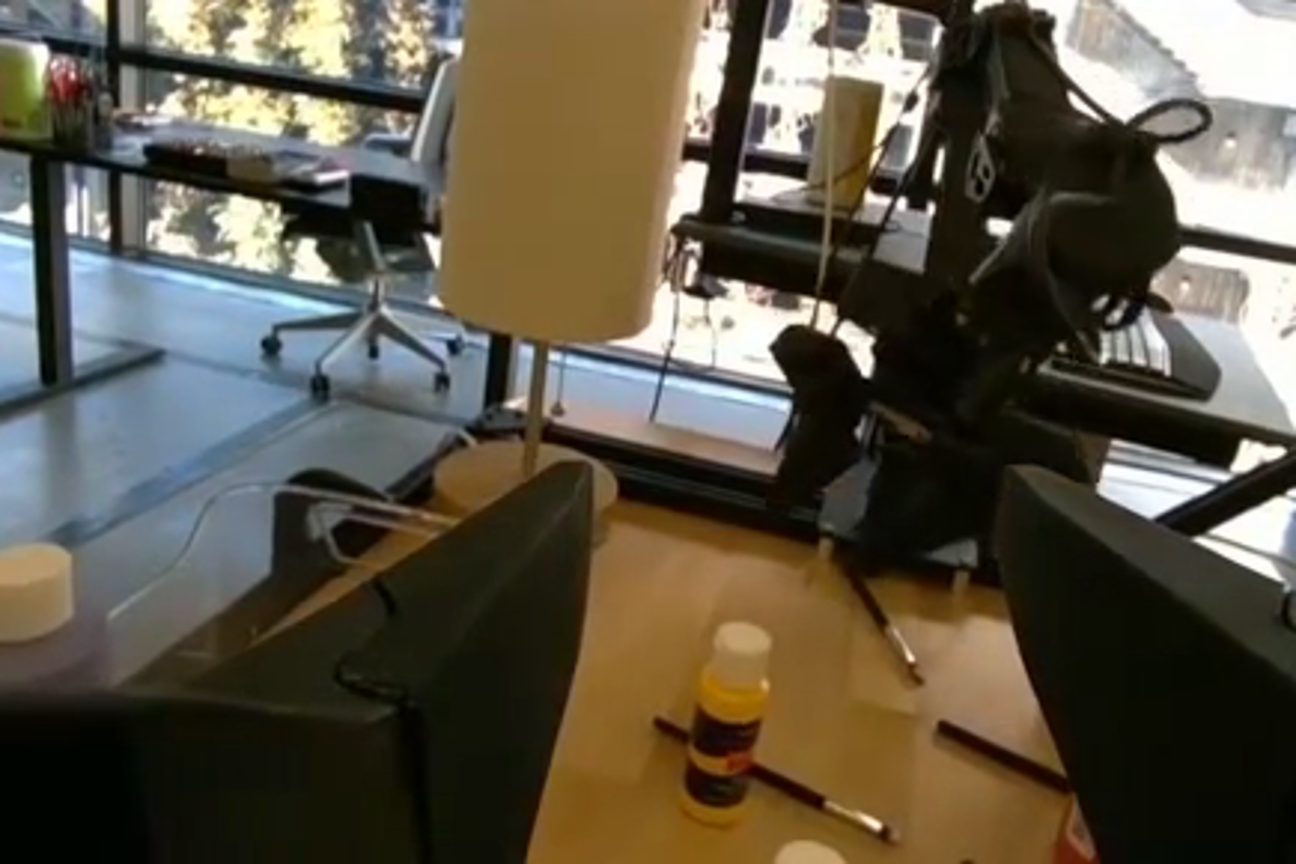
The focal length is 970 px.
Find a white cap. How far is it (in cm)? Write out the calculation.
Position in the image: (22, 579)
Edges: (19, 547), (25, 639)
Apparent size = sqrt((25 - 19)^2 + (639 - 547)^2) = 92 px
Real size ≈ 3.1 cm
Depth = focal length * real size / apparent size = 970 * 3.1 / 92 = 32.7 cm
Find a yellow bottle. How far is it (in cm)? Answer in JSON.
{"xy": [731, 701], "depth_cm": 46.0}
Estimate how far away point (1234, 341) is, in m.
1.40
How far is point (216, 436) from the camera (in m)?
2.61
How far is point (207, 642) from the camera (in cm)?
53.9
